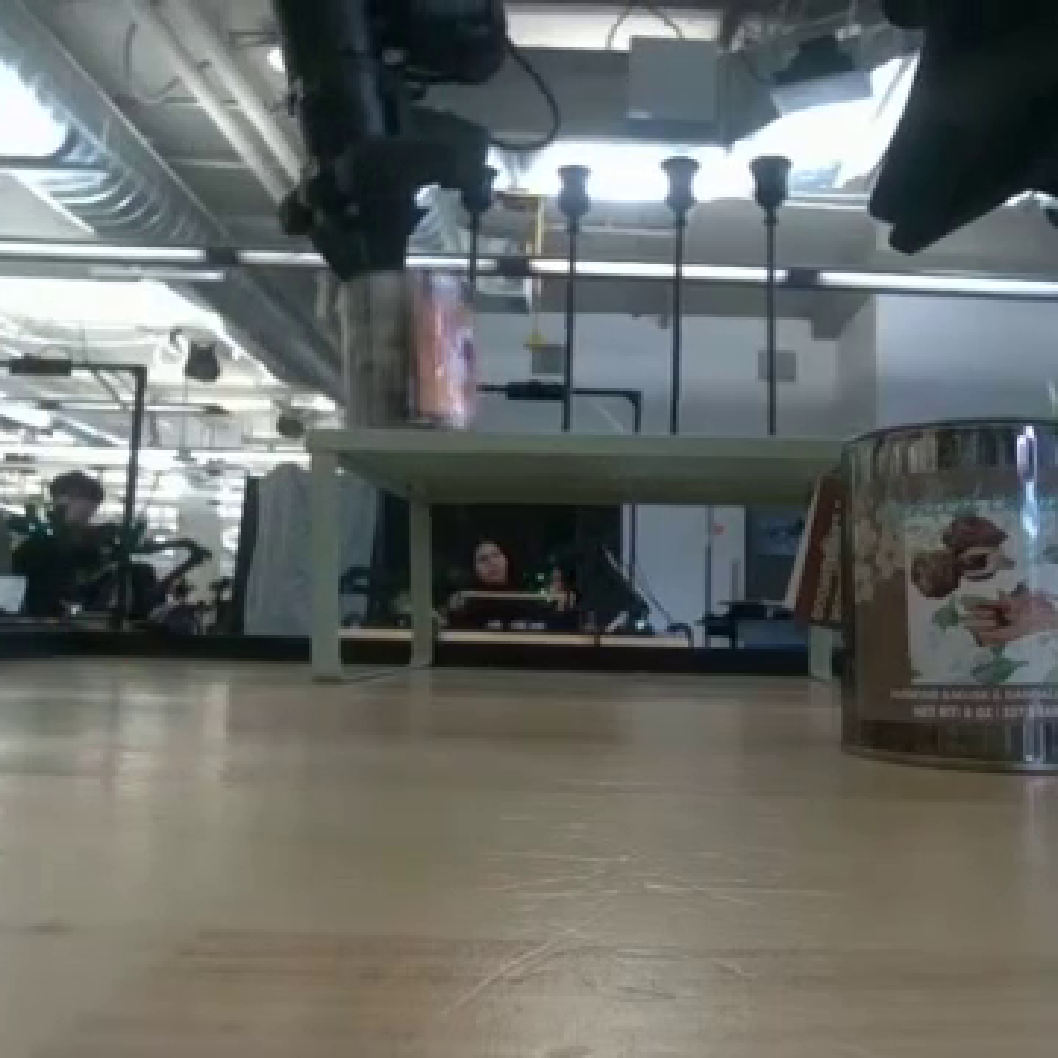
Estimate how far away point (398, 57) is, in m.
0.595
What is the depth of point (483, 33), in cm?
58.5
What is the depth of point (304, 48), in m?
0.537
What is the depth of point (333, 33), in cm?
53.4
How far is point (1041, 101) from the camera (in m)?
0.339
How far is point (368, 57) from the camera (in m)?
0.546
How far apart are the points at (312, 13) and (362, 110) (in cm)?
5.5
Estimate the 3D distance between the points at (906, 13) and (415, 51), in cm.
31.8
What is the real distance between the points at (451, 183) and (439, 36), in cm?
12.6
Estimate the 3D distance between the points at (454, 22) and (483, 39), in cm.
2.2
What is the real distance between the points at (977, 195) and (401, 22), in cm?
38.8
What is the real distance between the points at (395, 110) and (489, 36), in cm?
8.0
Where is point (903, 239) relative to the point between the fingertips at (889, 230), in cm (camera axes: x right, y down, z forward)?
0.7, 0.1, 0.6
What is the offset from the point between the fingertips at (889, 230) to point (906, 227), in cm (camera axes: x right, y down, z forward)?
0.8, -0.3, 0.7
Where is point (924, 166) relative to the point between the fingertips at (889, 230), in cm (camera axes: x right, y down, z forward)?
0.6, -1.5, -2.1
